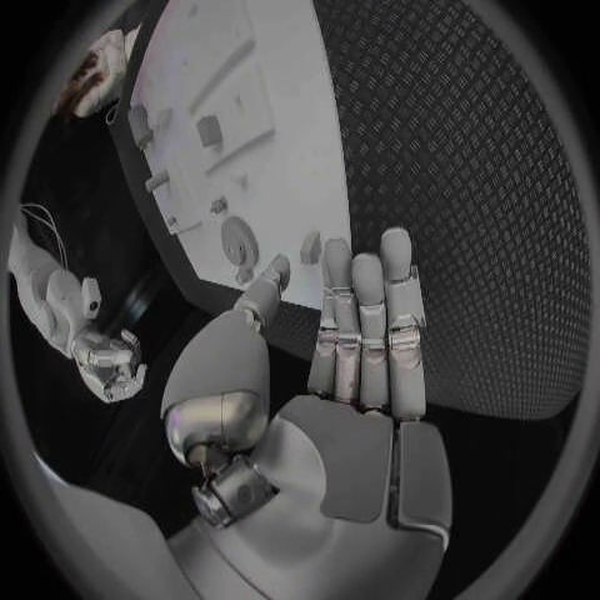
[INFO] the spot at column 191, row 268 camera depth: 0.392 m
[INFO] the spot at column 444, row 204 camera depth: 0.087 m
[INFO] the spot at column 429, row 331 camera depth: 0.153 m
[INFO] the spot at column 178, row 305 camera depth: 1.105 m
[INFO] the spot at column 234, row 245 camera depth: 0.200 m
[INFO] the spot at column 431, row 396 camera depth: 0.208 m
